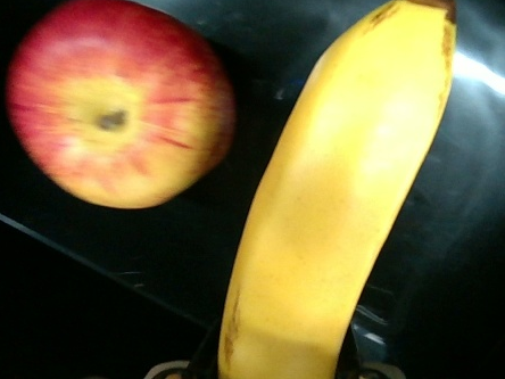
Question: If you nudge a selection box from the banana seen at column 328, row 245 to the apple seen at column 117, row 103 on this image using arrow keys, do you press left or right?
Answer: left

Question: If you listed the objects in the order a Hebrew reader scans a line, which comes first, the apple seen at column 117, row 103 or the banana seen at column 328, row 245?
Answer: the banana

